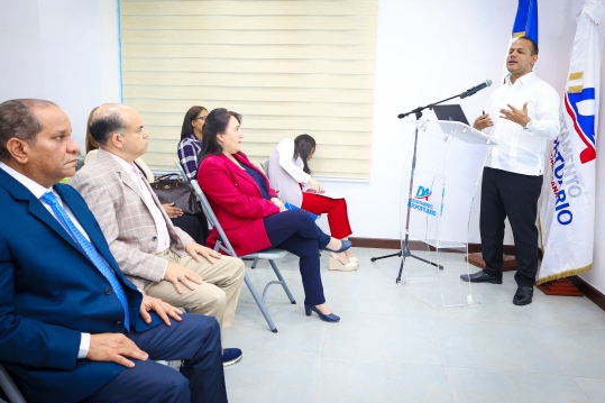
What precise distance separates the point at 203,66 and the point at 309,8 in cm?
112

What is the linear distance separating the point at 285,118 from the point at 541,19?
238cm

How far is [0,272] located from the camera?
1.15 metres

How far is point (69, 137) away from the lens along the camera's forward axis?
141 cm

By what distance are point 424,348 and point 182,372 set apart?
1.49 m

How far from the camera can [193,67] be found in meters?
4.42

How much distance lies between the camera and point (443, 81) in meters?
4.20

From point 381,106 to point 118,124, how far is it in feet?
9.42

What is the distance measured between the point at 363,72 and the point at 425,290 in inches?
79.4

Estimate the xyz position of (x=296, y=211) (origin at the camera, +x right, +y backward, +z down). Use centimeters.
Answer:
(-3, -273, 6)

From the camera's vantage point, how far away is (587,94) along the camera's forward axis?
3.21 metres

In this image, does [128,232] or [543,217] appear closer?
[128,232]

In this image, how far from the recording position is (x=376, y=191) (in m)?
4.46

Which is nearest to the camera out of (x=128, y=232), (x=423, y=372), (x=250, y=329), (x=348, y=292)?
(x=128, y=232)

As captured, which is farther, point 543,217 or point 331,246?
point 543,217

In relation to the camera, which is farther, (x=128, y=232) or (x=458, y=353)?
(x=458, y=353)

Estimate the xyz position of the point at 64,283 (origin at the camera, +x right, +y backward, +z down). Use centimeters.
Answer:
(-64, -126, 22)

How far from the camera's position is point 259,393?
84.3 inches

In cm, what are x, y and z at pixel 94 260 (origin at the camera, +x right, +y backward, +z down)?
(-62, -141, 18)

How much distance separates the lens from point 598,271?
3269mm

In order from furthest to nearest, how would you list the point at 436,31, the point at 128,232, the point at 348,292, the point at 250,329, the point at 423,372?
1. the point at 436,31
2. the point at 348,292
3. the point at 250,329
4. the point at 423,372
5. the point at 128,232

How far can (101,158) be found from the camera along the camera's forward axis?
1.91m

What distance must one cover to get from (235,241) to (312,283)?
1.81 feet
